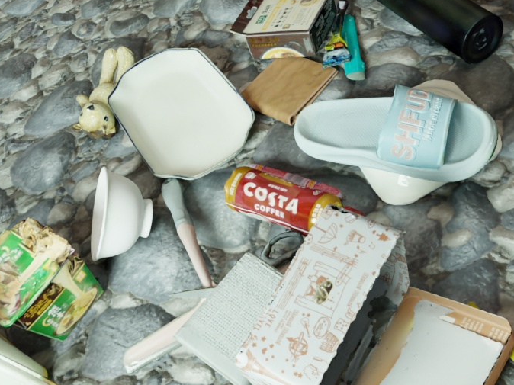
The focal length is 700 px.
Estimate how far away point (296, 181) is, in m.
0.860
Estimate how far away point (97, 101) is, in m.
1.029
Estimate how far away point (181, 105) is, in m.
0.973
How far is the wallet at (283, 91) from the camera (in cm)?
98.2
